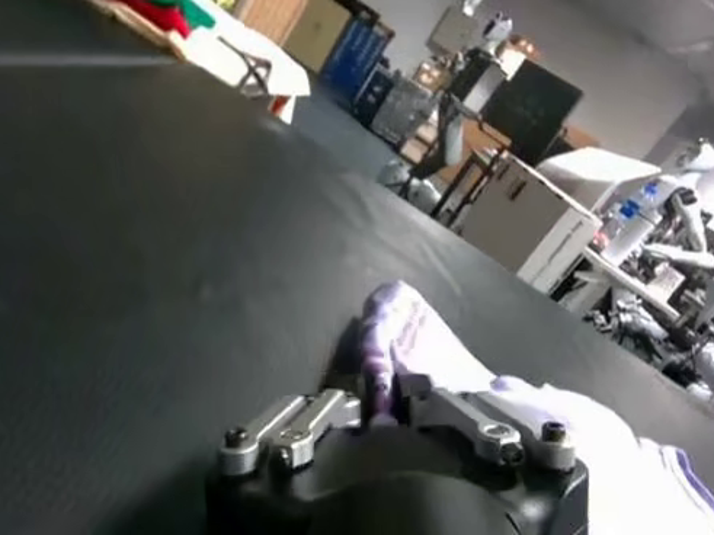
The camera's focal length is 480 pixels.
Who's closer to the camera, the surface at [7, 361] or the lavender cloth at [397, 327]?
The surface at [7, 361].
In three-dimensional space, how far apart are the lavender cloth at [397, 327] and the surface at [287, 83]? A rough figure will do.
79 cm.
what is distance of the surface at [160, 499] to the camera
A rough figure will do.
14 cm.
Find the depth of the surface at [543, 92]. A rough figure will do.
204 cm.
farther from camera: the surface at [287, 83] or the surface at [144, 497]?
The surface at [287, 83].
